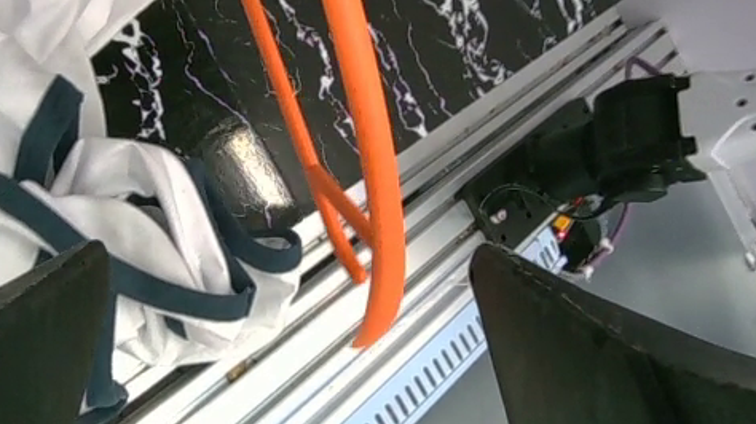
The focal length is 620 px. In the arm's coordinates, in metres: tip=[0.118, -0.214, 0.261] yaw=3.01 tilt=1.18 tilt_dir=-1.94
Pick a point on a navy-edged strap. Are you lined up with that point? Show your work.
Navy-edged strap: at (171, 298)
Where the gripper would land, going straight down: (88, 305)
Offset right in the picture ≈ 0.032 m
Offset up in the picture ≈ 0.002 m
Picture right, in the arm's axes = (cos(yaw), sin(yaw)) = (cos(3.01), sin(3.01)) = (-0.991, 0.131)
Picture up, in the arm's axes = (-sin(yaw), cos(yaw)) = (-0.131, -0.991)
Move = offset right × picture right + offset up × picture up = 0.032 × (-0.991, 0.131) + 0.002 × (-0.131, -0.991) = (-0.032, 0.002) m
New position = tip + move = (0.118, -0.214) + (-0.032, 0.002) = (0.086, -0.212) m
Length of the move = √((-0.032)² + 0.002²) = 0.032 m
Lined up (within 0.02 m)? 0.032 ≥ 0.02, so no
